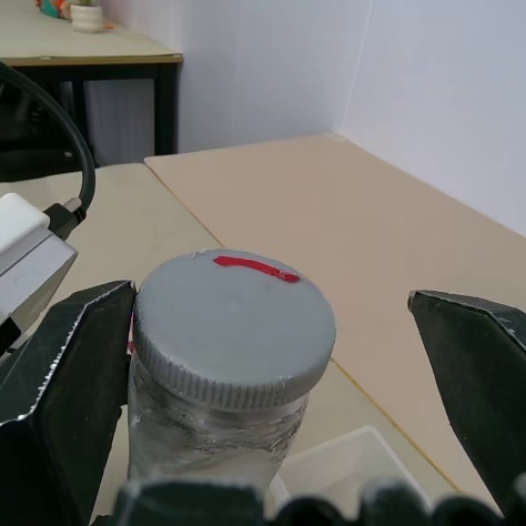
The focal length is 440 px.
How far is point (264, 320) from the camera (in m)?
0.087
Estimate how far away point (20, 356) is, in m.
0.065
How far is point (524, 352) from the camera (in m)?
0.067
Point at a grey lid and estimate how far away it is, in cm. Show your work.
Location: (236, 337)
Edge pixels: (135, 306), (330, 355)
Apparent size = sqrt((330 - 135)^2 + (355 - 306)^2) = 201 px
Physical size: about 4.0 cm
Distance from the camera = focal length * physical size / apparent size = 440 * 4.0 / 201 = 8.8 cm
